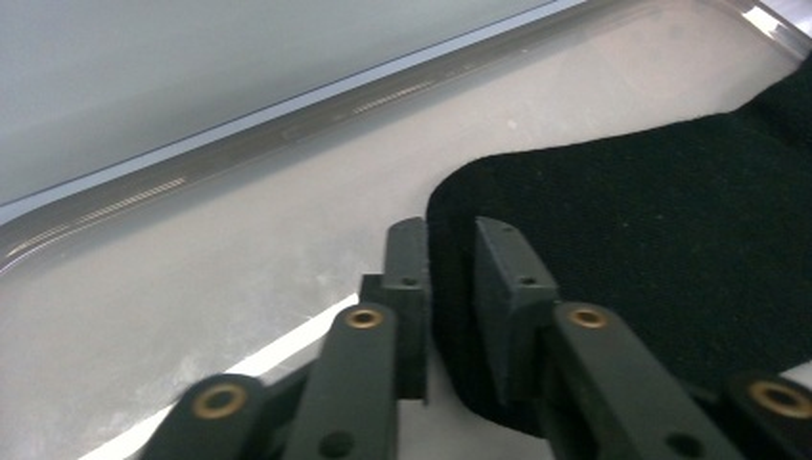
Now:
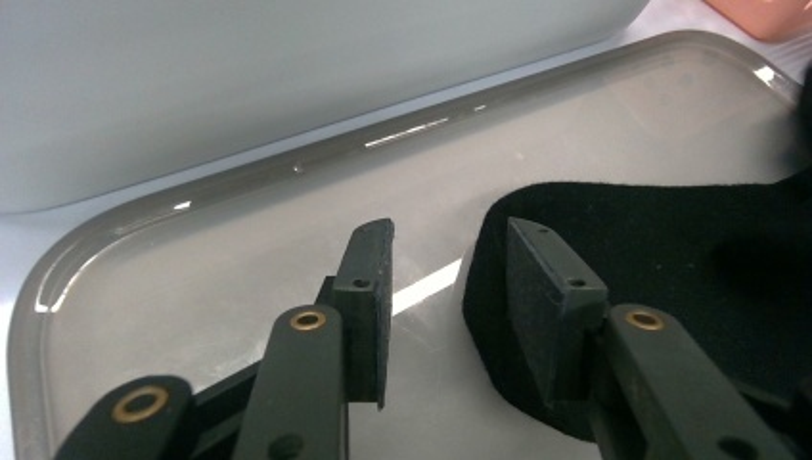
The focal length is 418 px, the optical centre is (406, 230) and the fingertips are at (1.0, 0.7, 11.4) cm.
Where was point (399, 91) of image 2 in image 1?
[387, 49]
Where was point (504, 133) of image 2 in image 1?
[488, 94]
